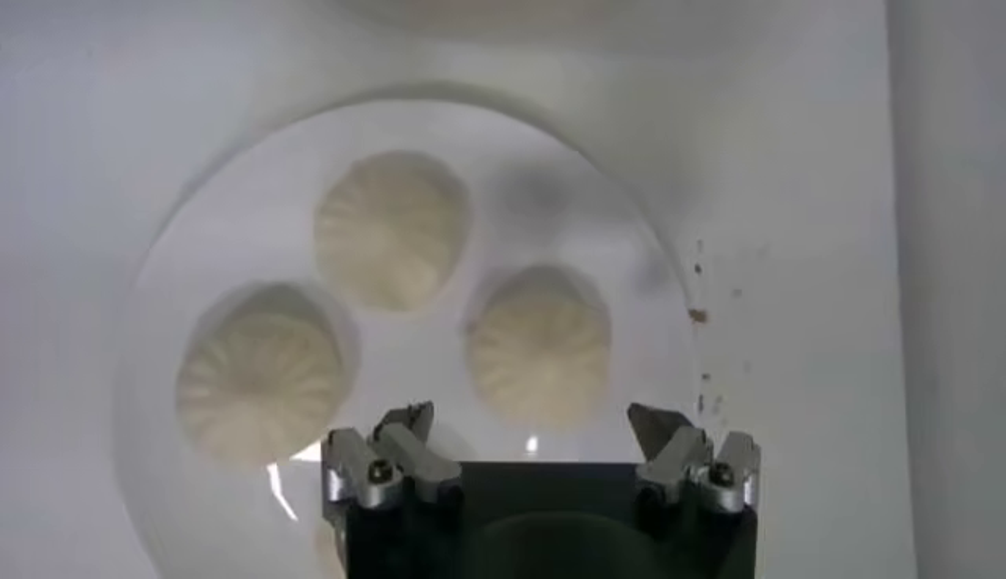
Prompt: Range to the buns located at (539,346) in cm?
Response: 30.9 cm.

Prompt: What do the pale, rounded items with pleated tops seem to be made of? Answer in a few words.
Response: Dough

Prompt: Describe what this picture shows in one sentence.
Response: A robot gripper is above a white surface, near a round white plate with pale, pleated buns on it.

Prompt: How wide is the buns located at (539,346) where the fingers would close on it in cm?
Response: 8.8 cm.

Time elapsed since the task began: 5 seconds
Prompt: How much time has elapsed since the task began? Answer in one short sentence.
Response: 5 seconds have elapsed since the task began.

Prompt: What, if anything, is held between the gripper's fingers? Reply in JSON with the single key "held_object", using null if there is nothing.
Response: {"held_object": null}

